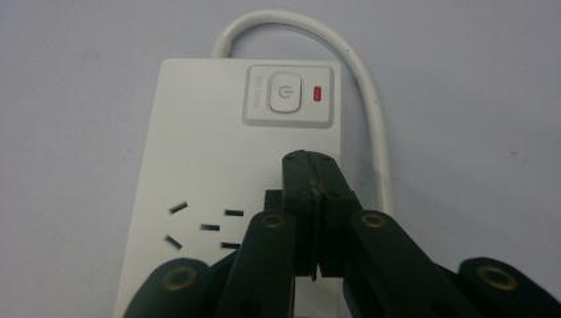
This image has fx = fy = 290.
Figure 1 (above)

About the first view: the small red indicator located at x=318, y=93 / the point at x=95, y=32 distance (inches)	5.7
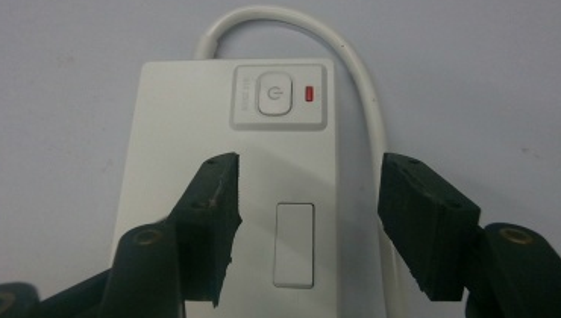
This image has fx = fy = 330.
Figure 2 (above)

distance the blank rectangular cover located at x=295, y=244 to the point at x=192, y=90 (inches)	3.0
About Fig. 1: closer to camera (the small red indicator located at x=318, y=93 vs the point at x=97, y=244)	small red indicator located at x=318, y=93
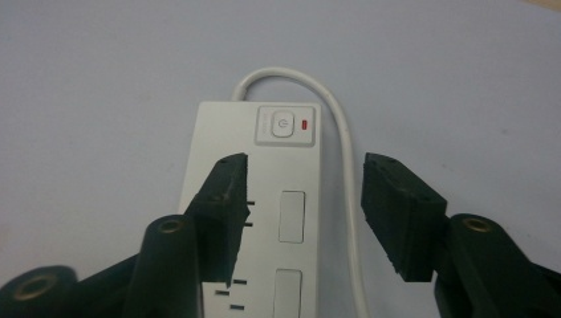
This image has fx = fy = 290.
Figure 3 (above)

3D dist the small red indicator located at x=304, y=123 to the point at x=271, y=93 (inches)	2.1
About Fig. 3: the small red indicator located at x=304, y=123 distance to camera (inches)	7.2
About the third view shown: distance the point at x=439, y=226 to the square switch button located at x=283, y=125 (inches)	4.9
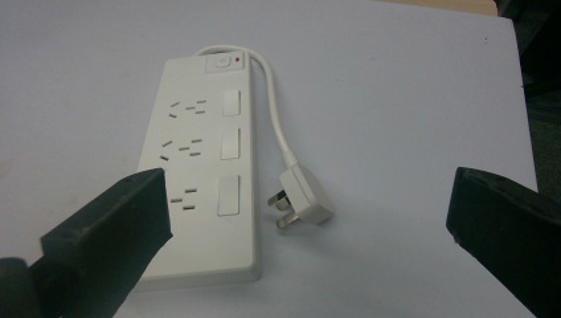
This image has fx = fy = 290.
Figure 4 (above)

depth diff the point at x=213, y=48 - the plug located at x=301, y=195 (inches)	5.6
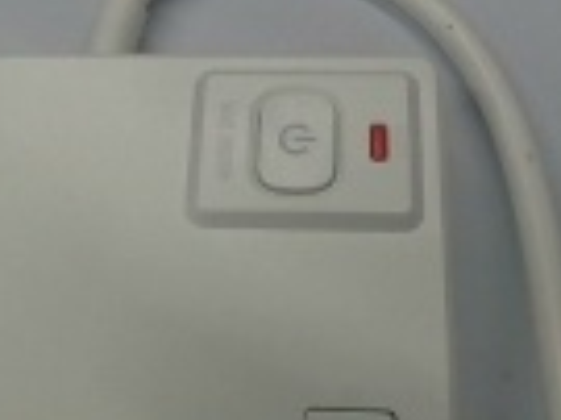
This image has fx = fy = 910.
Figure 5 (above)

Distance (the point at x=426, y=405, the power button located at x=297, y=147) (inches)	1.8
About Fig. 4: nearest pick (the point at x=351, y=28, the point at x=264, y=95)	point at x=264, y=95
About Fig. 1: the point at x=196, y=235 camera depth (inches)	4.5
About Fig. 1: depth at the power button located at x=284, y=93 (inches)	4.8
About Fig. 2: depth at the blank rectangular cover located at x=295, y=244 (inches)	4.6
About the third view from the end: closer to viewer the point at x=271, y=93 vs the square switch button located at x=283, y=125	square switch button located at x=283, y=125
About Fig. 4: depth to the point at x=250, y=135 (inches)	8.7
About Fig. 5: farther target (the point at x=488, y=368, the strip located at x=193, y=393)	point at x=488, y=368
